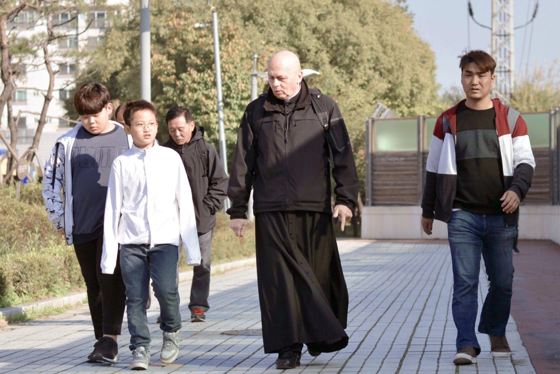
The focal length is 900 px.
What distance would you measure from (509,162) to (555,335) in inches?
86.3

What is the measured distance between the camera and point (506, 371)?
572cm

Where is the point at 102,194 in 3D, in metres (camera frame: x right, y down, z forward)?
(-1.29, 0.06, 6.57)

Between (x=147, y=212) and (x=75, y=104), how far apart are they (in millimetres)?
1055

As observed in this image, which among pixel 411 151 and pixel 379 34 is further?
pixel 379 34

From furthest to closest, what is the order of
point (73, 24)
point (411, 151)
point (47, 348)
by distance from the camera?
point (411, 151), point (73, 24), point (47, 348)

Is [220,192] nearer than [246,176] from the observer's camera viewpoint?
No

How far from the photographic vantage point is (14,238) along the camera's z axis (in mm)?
12641

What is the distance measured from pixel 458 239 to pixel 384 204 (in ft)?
86.2

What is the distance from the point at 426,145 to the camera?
105 ft

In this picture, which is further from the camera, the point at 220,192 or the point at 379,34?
the point at 379,34

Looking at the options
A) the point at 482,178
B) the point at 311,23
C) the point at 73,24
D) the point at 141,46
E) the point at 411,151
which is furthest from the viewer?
the point at 311,23

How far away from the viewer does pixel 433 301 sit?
34.1ft

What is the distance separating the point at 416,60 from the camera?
152 ft

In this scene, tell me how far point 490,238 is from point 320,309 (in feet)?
4.15

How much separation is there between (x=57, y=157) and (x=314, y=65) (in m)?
34.1

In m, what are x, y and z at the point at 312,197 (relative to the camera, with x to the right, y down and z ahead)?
(0.22, 0.07, 6.07)

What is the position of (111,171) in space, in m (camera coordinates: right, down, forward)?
(-1.16, -0.11, 6.25)

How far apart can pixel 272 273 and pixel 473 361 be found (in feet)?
4.79

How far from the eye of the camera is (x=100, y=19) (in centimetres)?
3073

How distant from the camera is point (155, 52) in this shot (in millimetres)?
37969

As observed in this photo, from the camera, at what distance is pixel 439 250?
23.9 metres

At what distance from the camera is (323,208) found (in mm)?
6109
